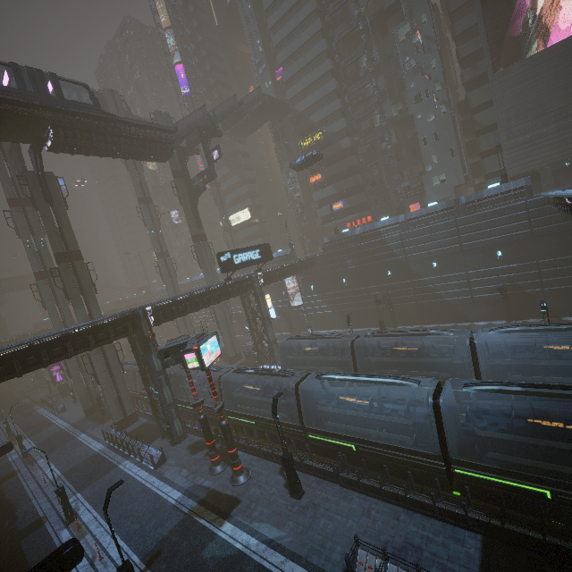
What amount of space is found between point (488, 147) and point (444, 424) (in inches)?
1633

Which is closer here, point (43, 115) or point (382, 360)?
point (382, 360)

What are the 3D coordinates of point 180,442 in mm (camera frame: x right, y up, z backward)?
(-9003, -13334, -24312)

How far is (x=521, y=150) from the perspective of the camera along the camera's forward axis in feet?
115

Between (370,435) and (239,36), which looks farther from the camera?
(239,36)

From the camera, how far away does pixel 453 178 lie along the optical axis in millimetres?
40969

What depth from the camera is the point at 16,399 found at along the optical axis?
57.3 m

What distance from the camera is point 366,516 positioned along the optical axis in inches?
536

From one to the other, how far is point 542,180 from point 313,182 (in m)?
31.4

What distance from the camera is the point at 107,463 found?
24.5 meters

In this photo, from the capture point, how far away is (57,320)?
116 feet

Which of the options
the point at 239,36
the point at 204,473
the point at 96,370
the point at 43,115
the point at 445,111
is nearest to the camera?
the point at 204,473

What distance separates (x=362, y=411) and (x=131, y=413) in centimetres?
2617

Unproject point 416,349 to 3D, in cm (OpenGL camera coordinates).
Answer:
(906, -436, -1980)

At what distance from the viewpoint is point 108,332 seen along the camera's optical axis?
69.7 feet

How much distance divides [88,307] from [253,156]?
5057 centimetres

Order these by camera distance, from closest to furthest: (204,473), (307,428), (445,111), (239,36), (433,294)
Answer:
(307,428) → (204,473) → (433,294) → (445,111) → (239,36)

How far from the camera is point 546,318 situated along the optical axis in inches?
1129

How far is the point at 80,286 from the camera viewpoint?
94.5ft

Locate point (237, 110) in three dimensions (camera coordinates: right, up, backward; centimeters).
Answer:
(-706, 2545, -4144)

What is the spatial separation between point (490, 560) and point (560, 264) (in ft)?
90.4

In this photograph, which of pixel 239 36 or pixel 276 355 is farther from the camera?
pixel 239 36

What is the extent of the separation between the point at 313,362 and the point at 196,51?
73031 mm
